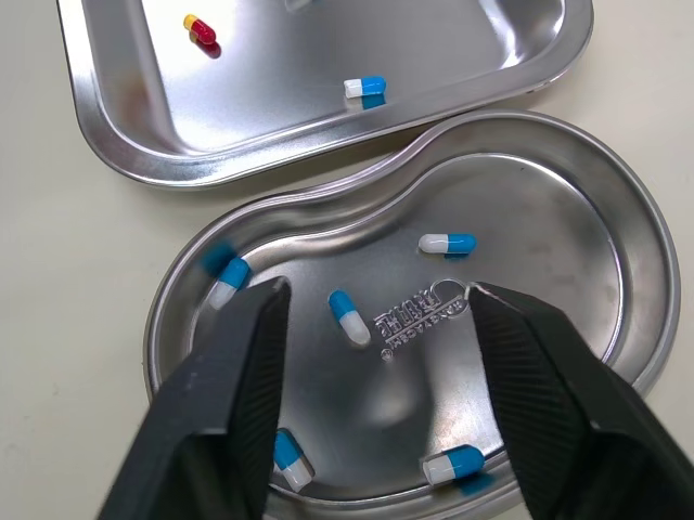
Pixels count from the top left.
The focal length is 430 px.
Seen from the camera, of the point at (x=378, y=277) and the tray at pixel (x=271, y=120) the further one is the tray at pixel (x=271, y=120).
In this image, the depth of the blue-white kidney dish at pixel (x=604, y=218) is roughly 0.161 meters.
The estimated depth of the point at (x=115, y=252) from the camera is 0.168 meters.
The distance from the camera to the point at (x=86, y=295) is 0.162 meters.
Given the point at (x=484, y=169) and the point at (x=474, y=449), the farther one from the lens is the point at (x=484, y=169).
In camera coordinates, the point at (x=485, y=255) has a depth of 0.163 meters.
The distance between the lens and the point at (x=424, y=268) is 0.161 meters.
